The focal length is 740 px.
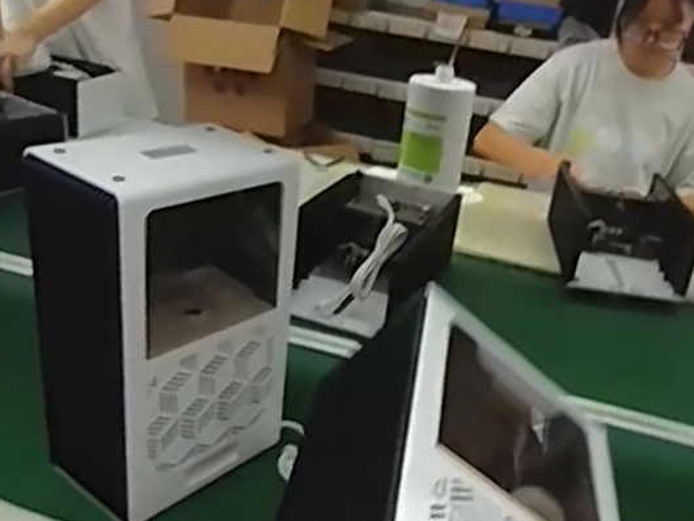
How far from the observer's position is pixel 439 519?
40.4 cm

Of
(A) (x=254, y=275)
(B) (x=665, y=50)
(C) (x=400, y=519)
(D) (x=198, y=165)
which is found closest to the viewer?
(C) (x=400, y=519)

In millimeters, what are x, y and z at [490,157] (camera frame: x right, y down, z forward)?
(369, -262, 1901)

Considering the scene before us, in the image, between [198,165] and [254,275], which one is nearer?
[198,165]

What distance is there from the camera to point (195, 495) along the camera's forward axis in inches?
30.49

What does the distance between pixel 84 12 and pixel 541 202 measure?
3.769 ft

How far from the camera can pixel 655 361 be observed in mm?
1277

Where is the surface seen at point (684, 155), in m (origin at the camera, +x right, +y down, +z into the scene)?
(0.831, -0.259, 1.805)

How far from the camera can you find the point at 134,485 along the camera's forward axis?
697 millimetres

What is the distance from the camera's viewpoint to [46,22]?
5.701ft

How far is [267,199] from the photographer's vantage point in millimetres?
711

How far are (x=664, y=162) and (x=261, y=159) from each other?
140.2 centimetres

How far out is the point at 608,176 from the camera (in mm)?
1806

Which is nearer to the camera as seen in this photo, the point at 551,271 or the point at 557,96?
the point at 551,271

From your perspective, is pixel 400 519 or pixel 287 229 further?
pixel 287 229

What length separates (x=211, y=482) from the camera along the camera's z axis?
2.593 feet

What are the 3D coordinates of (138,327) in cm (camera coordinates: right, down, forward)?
(-17.9, 5.9, 64.4)

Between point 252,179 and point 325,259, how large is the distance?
0.573m

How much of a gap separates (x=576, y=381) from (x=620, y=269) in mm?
225

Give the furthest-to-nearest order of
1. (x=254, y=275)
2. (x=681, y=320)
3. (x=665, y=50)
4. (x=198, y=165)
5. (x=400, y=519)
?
(x=665, y=50), (x=681, y=320), (x=254, y=275), (x=198, y=165), (x=400, y=519)

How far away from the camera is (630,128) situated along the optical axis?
176.7 centimetres

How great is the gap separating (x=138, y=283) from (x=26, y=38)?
1.303 m

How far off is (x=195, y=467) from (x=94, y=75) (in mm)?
1421
